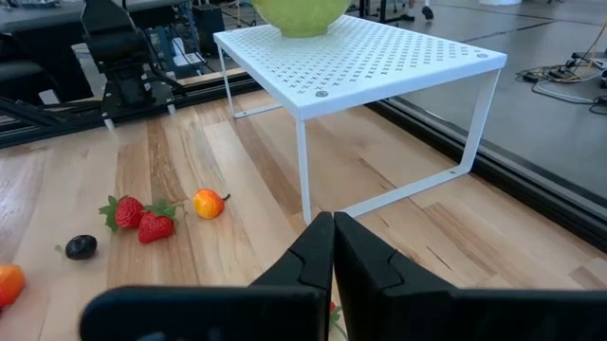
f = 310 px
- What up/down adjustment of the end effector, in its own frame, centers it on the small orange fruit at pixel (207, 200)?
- Down: 8.8 centimeters
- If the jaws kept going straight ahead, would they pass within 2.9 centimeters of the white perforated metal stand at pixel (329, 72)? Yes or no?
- No
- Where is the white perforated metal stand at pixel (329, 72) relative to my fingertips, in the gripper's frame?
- Right: 1.1 centimeters, up: 4.1 centimeters and forward: 20.2 centimeters
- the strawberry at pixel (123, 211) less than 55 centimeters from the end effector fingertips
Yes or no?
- Yes
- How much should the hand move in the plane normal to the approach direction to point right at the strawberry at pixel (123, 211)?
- Left: 20.0 centimeters and down: 9.5 centimeters
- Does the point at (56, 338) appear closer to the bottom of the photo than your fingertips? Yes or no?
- Yes
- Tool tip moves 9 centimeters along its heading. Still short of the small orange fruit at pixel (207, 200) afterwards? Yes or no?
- Yes
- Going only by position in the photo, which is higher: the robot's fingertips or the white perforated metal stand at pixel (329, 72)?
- The white perforated metal stand at pixel (329, 72)
